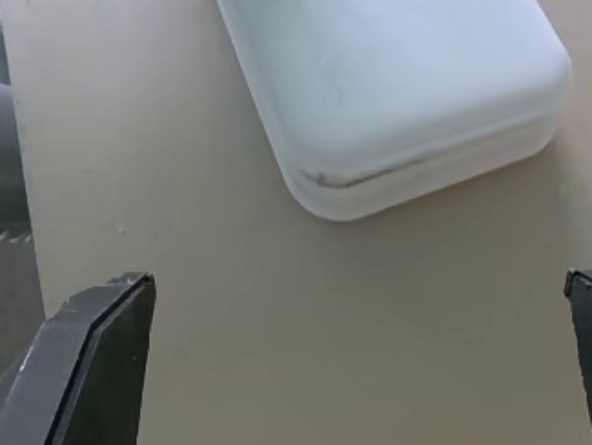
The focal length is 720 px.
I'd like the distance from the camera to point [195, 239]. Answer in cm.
22.0
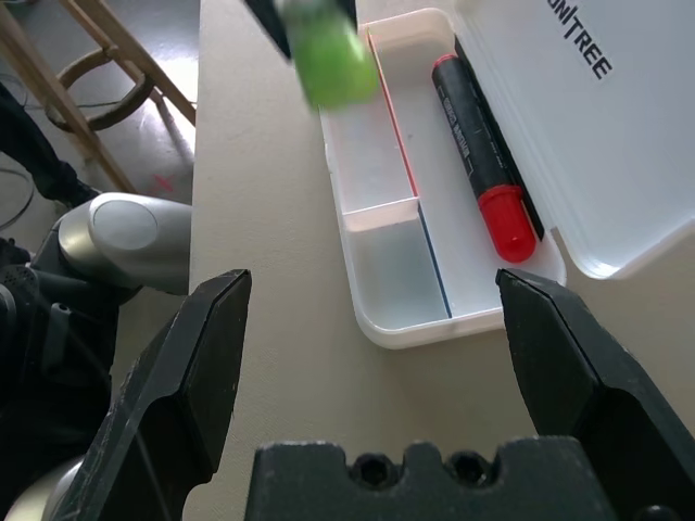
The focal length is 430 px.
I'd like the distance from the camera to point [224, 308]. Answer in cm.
10.1
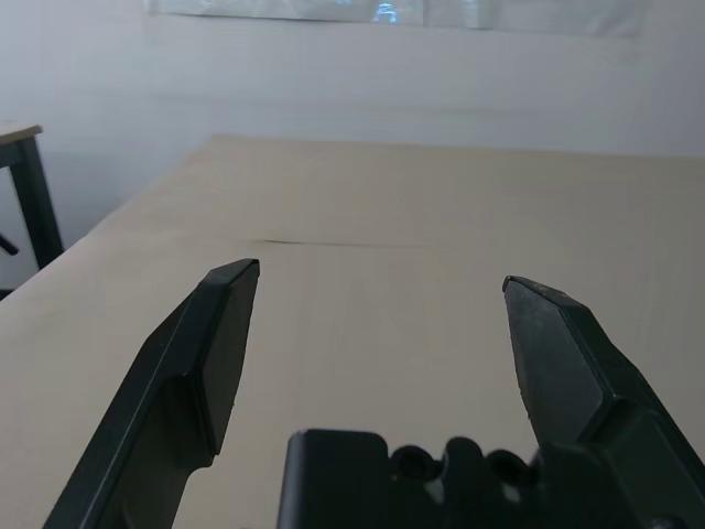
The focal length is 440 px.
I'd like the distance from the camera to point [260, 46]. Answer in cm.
110.7
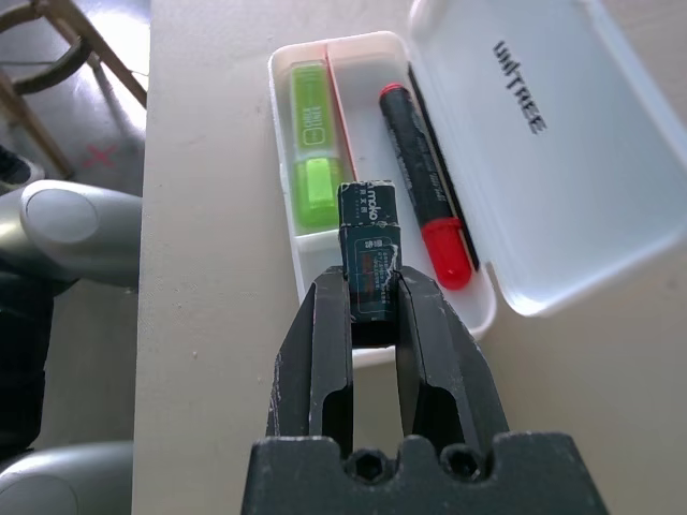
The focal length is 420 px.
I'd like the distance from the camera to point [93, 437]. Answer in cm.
86.4
